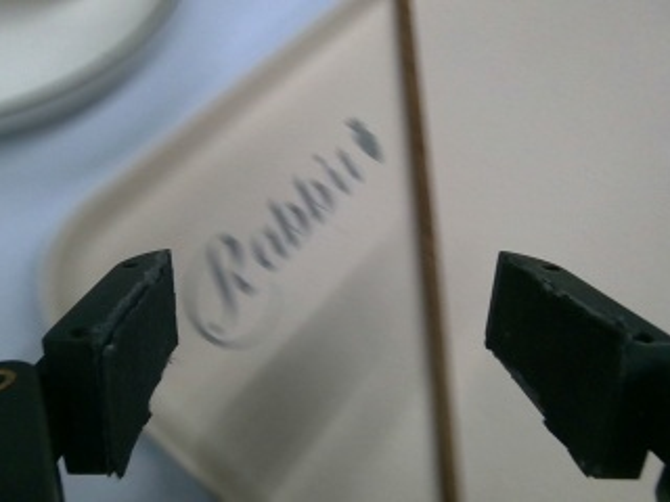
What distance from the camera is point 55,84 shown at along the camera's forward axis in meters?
0.156

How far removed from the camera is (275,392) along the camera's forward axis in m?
0.138

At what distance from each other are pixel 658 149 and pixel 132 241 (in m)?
0.223

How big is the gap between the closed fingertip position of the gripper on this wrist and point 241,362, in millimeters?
48

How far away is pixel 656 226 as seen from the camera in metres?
0.195

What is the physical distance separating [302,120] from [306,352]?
0.298 ft

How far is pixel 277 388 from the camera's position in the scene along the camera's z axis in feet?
0.453

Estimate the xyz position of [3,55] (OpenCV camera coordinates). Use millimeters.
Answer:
(-124, -74, 157)

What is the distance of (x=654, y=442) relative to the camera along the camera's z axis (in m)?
0.069

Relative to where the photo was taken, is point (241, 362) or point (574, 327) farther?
point (241, 362)

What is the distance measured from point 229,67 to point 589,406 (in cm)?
17.0

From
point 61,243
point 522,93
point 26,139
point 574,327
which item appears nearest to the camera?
point 574,327

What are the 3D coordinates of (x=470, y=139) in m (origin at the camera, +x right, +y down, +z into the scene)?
(0.055, -0.046, 0.193)

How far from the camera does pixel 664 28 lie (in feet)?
0.814

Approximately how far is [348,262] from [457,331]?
0.044 m

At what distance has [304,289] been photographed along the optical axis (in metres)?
0.152

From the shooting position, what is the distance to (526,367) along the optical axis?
0.088 metres

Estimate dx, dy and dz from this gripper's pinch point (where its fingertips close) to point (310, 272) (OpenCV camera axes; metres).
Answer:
(-0.008, 0.001, 0.042)

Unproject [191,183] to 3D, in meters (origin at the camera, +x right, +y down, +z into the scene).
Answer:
(-0.051, -0.024, 0.157)

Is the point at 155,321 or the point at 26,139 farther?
the point at 26,139

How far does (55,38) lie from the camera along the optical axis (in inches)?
6.45

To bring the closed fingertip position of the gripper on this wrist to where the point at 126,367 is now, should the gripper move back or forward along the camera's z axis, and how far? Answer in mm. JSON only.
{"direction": "back", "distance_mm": 44}

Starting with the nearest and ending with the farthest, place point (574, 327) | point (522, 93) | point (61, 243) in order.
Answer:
point (574, 327) → point (61, 243) → point (522, 93)

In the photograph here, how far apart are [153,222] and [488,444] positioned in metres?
0.130

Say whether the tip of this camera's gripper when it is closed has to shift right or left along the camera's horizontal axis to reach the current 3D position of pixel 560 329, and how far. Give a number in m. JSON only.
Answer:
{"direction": "right", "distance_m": 0.038}

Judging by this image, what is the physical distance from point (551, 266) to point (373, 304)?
73mm

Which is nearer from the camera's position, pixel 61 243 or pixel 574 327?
pixel 574 327
